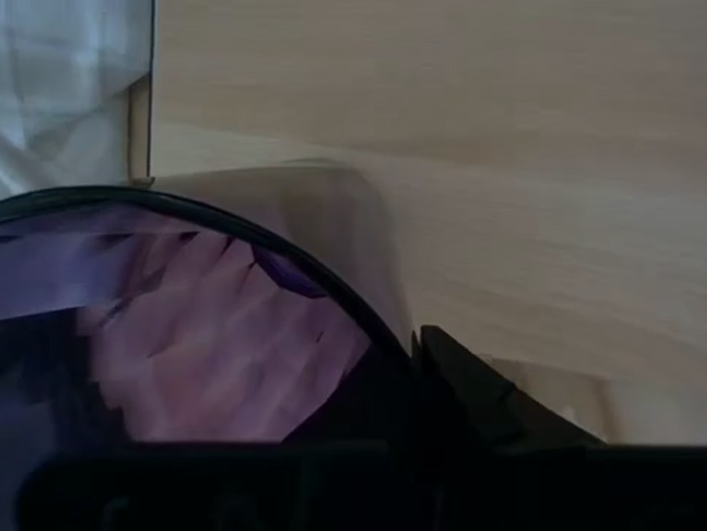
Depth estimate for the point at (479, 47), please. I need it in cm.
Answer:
20.1 centimetres.
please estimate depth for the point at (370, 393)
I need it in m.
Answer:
0.072 metres.
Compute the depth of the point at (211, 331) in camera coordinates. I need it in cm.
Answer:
9.8 centimetres.
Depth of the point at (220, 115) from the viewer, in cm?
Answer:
23.4 centimetres.
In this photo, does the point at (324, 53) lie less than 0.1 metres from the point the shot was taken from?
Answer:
No.
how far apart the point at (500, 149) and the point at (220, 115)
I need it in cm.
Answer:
13.4 centimetres.
